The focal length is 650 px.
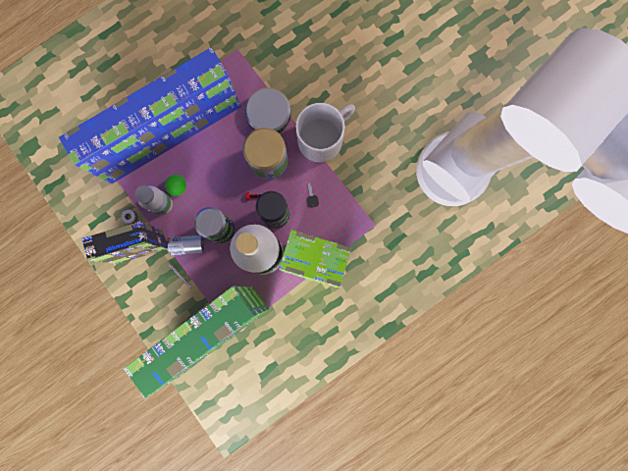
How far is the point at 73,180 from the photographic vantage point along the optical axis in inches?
48.86

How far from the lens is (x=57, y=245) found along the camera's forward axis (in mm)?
2121

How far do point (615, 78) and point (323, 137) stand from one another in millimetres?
647

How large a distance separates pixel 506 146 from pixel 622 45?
0.667ft

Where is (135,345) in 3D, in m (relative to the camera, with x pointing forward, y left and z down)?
(2.095, 0.572, 0.354)

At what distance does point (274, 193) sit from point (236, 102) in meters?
0.220

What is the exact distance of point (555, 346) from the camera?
2.091 m

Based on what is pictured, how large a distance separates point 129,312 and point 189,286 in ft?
0.408

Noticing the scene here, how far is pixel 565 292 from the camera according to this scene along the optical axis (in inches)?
82.85

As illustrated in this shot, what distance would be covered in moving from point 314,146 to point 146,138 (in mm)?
311

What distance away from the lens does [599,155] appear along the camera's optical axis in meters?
0.722

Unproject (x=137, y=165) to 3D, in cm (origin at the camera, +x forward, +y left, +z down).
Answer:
(122.1, 33.0, -13.1)

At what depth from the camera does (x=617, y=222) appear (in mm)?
818

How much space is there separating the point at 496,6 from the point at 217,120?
1.907 ft

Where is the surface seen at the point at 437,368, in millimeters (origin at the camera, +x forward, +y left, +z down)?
(2086, -392, 424)

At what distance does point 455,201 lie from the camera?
1200 millimetres

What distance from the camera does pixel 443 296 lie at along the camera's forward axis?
4.007 feet

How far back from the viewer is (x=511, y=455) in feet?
6.772
